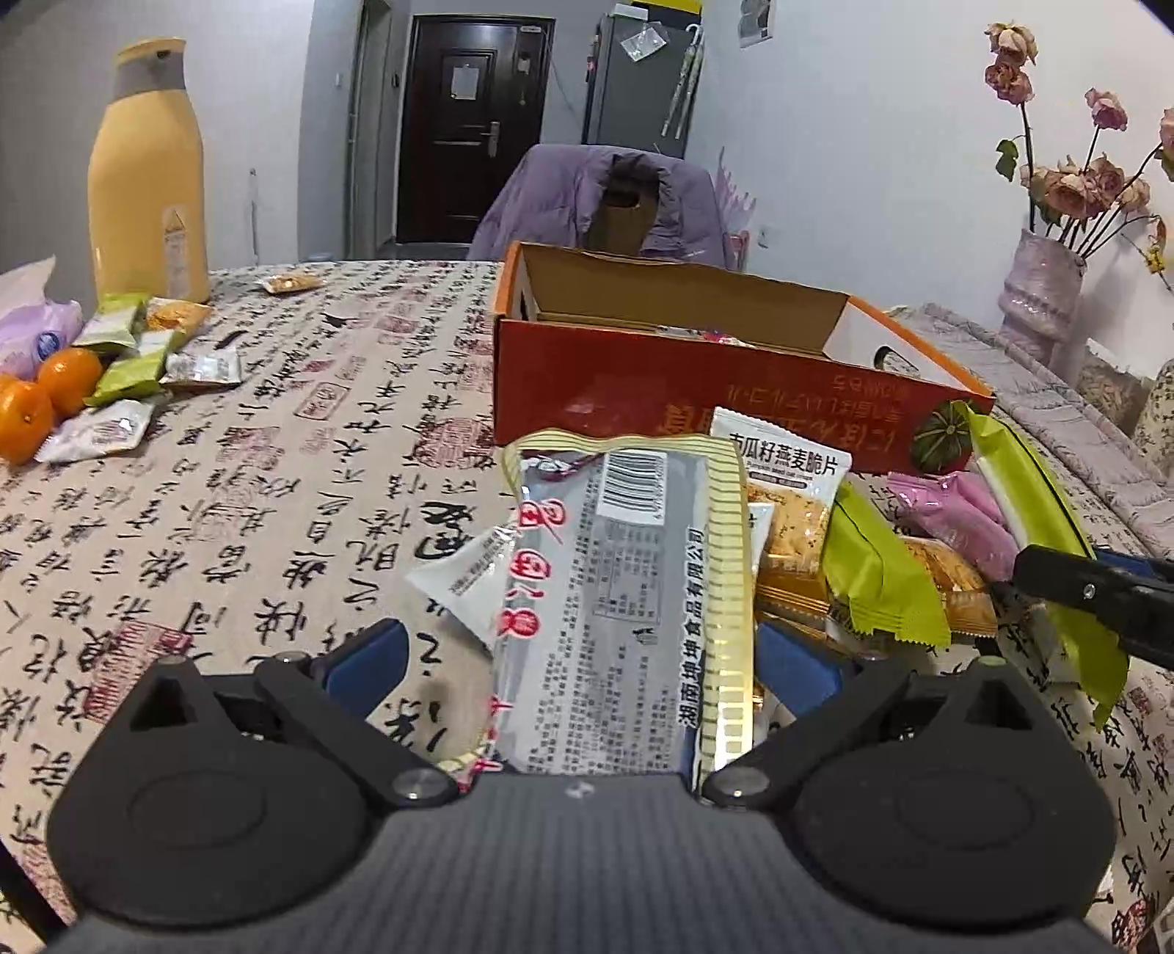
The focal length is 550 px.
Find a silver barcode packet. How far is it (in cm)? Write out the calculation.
Position in the image: (601, 627)
Endpoints: (503, 605), (703, 618)
Span in the image = √((703 − 503)² + (618 − 605)²) = 200 px
Real span ≈ 5.4 cm
Distance from the camera = focal length × real span / span in the image = 550 × 5.4 / 200 = 14.8 cm
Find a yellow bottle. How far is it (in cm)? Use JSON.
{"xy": [148, 233], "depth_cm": 36.0}
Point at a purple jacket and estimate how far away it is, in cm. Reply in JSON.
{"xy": [548, 203], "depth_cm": 108.9}
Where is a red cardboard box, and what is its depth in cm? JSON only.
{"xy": [585, 362], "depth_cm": 26.0}
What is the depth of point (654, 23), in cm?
215.8
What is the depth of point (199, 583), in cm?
17.8
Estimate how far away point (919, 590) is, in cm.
17.4
